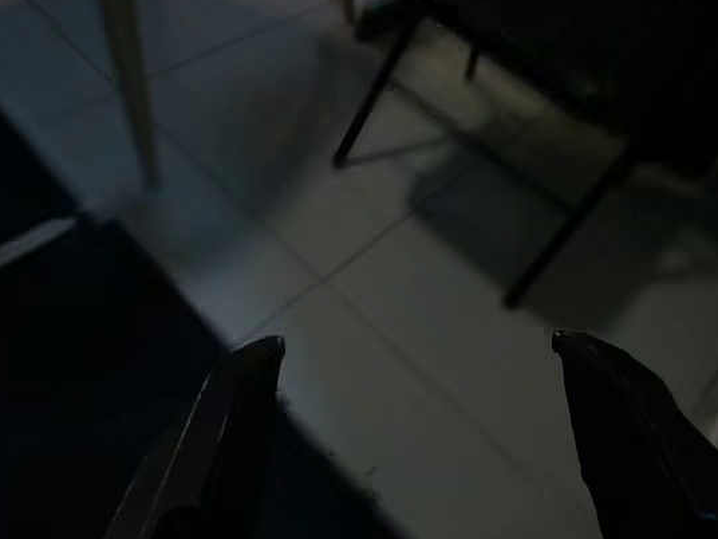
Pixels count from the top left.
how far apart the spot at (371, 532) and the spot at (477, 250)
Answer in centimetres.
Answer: 49.2 centimetres
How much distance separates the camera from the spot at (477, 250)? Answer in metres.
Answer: 0.951 metres
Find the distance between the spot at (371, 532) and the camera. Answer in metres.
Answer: 0.689 metres
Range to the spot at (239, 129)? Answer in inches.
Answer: 40.0 inches
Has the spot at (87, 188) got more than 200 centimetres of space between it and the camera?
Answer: No
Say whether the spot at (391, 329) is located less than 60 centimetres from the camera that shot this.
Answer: No
